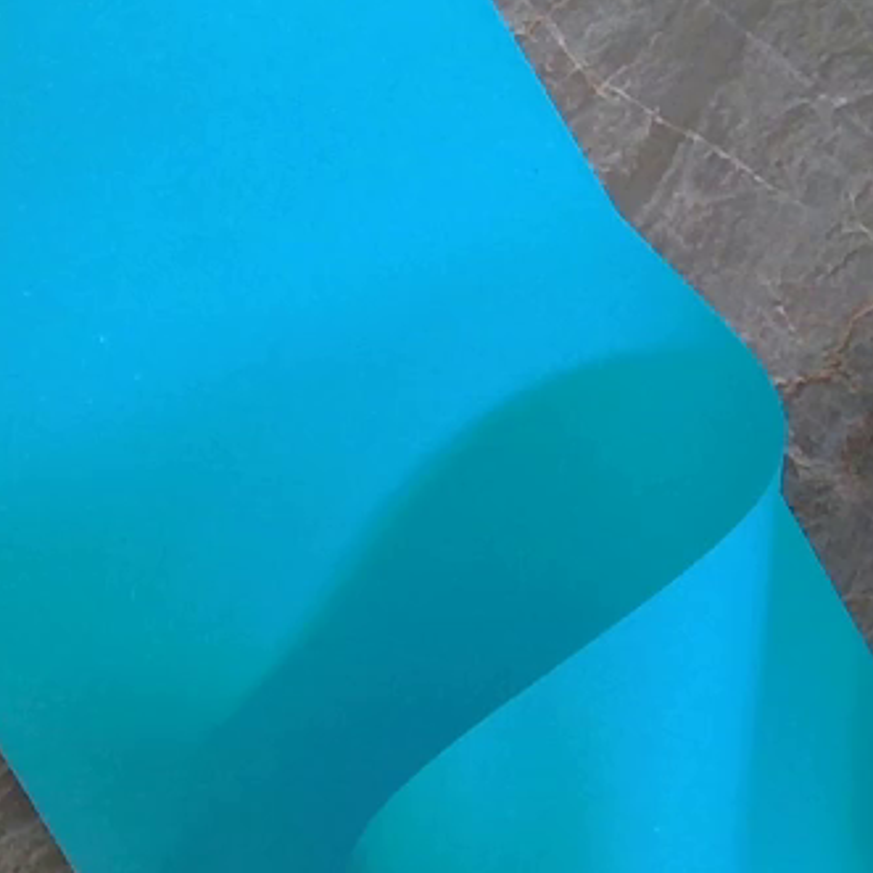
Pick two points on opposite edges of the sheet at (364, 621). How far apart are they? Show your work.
Real span: about 10.0 cm
Edges: (48, 822), (761, 370)
Span in the image = sqrt((761 - 48)^2 + (822 - 370)^2) = 844 px
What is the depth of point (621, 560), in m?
0.118
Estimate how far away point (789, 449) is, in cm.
13.1
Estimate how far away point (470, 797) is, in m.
0.108
